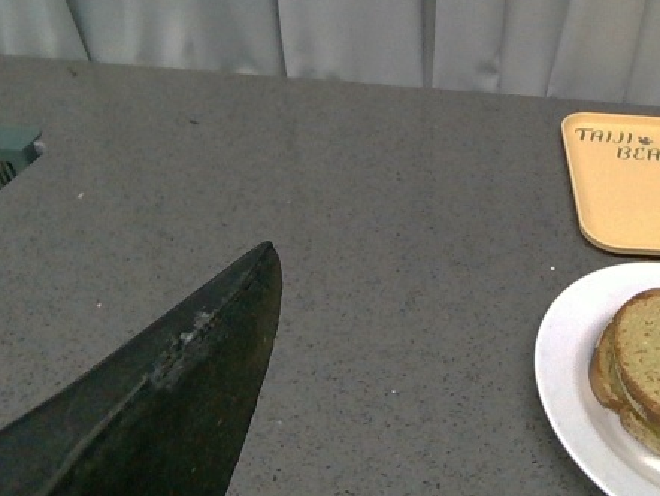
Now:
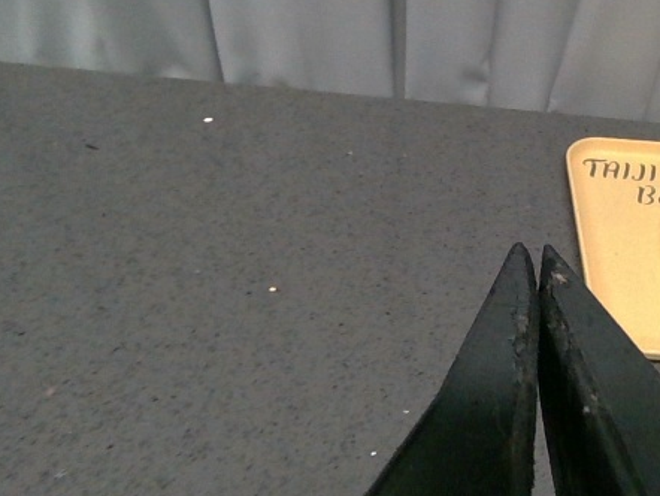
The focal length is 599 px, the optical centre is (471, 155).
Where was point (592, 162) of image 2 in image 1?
[581, 130]
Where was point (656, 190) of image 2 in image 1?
[631, 149]
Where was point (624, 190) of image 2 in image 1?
[607, 150]
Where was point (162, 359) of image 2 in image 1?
hidden
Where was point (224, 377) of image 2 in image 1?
[320, 266]
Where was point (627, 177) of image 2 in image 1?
[609, 141]
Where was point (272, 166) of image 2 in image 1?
[334, 135]
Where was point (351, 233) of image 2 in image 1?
[400, 179]
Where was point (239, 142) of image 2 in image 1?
[306, 119]
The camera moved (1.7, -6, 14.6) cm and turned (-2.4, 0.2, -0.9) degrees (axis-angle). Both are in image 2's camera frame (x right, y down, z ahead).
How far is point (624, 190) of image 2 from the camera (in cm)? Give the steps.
Same point in image 1: (607, 150)
Lens distortion: small
With the camera's turn undone = (607, 150) rotated by (2.4, -0.2, 0.9) degrees = (605, 127)
Shift in y = 127 - 190 = -63 px
Pixels from centre = 127 - 155 = -28 px
Depth = (focal length · move down - pixels from centre · move ahead) / shift = (599 · (-6) - (-28) · 14.6) / (-63) = (-3594 - (-408.8)) / (-63) = -3185.2 / (-63) = 50.6 cm
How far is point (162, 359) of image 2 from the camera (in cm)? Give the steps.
Same point in image 1: hidden, so can't triangulate
Estimated depth ≈ 34.9 cm
